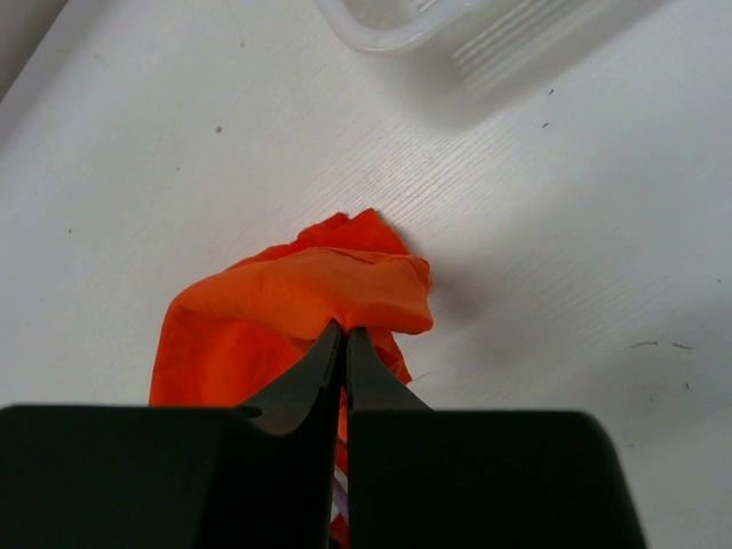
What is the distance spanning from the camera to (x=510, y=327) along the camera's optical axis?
0.322m

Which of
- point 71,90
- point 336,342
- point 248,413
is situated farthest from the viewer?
point 71,90

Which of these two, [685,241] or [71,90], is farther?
[71,90]

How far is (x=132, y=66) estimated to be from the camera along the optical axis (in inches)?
16.18

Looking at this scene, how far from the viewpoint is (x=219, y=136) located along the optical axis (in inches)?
15.25

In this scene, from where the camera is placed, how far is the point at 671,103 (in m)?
0.276

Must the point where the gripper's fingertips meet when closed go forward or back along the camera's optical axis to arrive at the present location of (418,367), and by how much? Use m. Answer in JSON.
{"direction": "forward", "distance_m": 0.198}

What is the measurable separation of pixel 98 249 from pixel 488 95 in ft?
1.285

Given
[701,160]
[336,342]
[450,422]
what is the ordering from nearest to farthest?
[450,422] → [336,342] → [701,160]

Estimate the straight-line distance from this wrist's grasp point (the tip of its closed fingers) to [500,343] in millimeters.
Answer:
206

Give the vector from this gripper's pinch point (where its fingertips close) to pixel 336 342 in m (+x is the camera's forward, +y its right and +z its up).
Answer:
(-0.026, -0.002, 0.000)

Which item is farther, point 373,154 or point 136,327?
point 136,327

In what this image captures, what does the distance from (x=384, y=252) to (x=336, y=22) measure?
152 millimetres

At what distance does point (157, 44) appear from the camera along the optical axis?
399 millimetres

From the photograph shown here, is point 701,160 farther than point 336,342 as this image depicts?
Yes

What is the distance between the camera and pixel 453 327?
336mm

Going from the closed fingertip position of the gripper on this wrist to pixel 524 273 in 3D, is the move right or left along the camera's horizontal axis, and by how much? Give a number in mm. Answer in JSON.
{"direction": "right", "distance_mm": 118}

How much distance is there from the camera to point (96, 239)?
1.462ft

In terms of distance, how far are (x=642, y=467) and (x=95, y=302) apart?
50.1 cm

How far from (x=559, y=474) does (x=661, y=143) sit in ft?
1.052

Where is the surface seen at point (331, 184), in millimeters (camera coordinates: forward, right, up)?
(357, -28, 77)

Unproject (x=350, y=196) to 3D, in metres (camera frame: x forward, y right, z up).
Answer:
(0.353, -0.012, 0.067)

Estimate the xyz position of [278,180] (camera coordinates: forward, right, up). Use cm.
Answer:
(37.2, -7.3, 8.4)

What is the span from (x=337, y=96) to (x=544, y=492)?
35.8cm

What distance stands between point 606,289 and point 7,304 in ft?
1.971

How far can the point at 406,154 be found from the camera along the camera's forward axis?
33.5 centimetres

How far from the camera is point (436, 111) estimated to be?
0.324m
